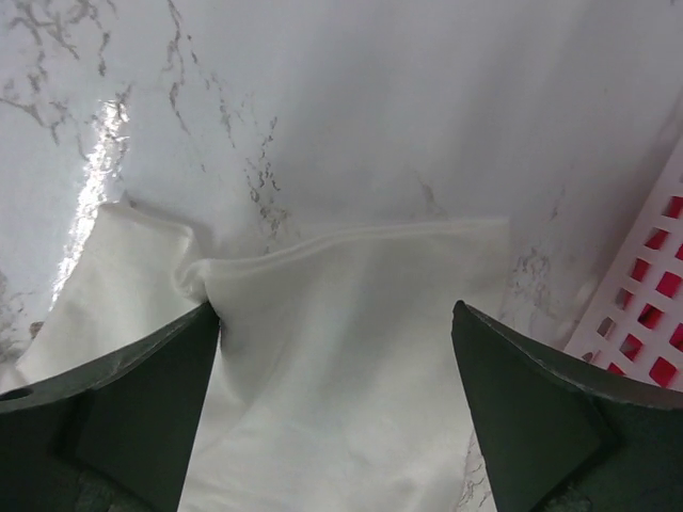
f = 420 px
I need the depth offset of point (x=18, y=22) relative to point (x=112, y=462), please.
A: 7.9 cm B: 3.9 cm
B
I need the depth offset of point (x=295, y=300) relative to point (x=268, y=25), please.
2.9 cm.
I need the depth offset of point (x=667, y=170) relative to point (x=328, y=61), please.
2.2 cm.
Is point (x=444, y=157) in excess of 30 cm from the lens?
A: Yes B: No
B
